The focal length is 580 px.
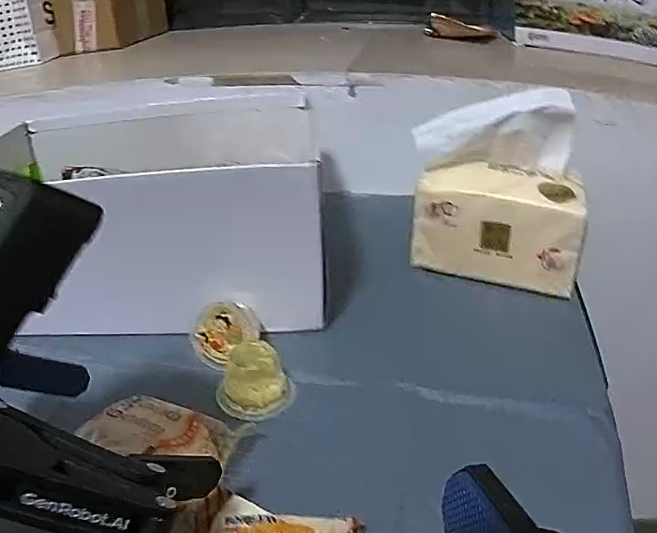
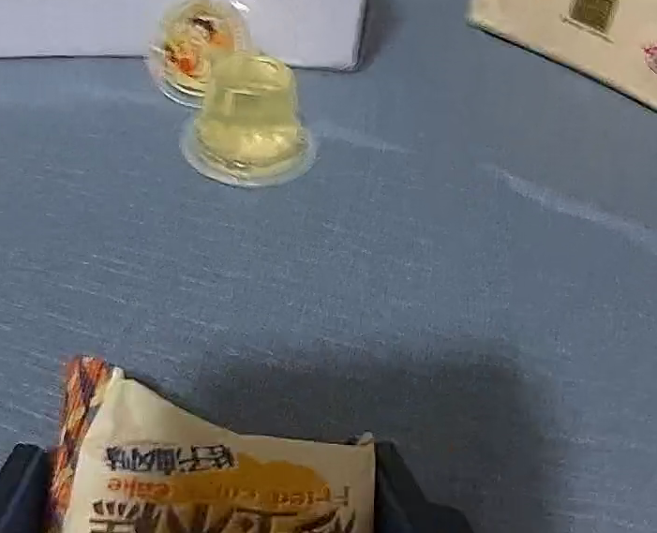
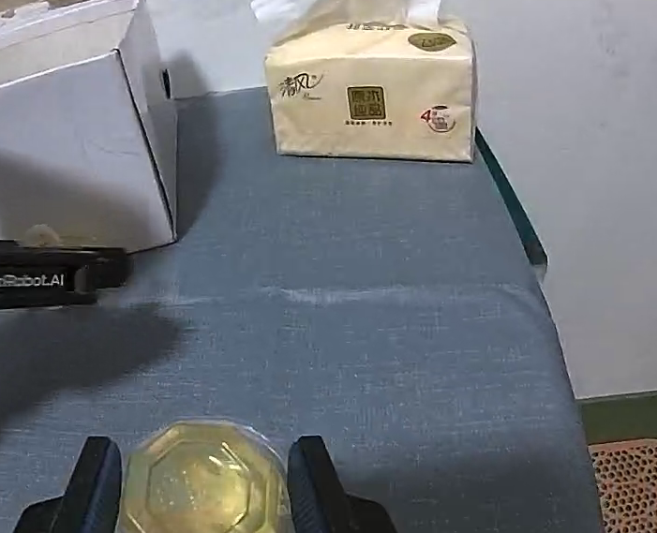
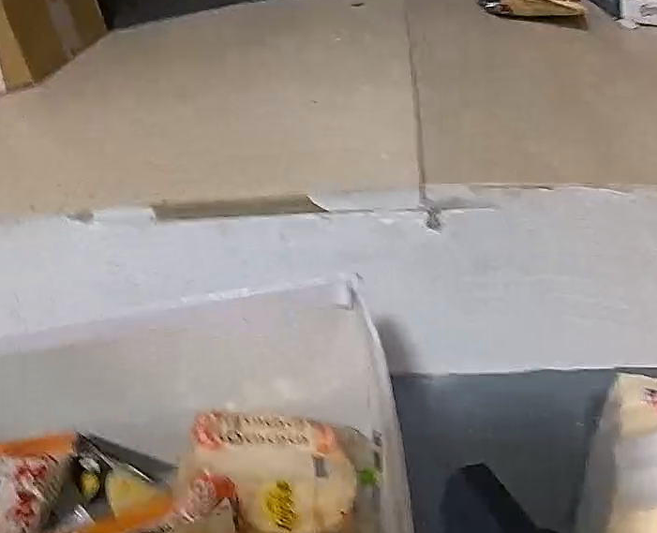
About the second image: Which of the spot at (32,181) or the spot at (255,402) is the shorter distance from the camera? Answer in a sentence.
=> When the spot at (32,181) and the spot at (255,402) are compared by distance to the camera, the closer is the spot at (255,402).
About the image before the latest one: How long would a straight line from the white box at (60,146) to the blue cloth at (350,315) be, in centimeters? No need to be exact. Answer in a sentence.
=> A straight line from the white box at (60,146) to the blue cloth at (350,315) would be 17 centimeters long.
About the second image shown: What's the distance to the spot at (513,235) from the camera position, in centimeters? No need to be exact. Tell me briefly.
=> The spot at (513,235) is at a depth of 19 centimeters.
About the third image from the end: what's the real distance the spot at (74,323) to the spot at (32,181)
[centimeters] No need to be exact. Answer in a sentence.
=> Measured point to point, the spot at (74,323) and the spot at (32,181) are 6 centimeters apart.
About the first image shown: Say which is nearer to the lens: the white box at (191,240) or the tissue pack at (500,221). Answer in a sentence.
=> Depth-wise, of the white box at (191,240) and the tissue pack at (500,221), the nearer is the white box.
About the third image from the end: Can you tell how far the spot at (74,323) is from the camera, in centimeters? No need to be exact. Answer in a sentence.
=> The range from the camera to the spot at (74,323) is 14 centimeters.
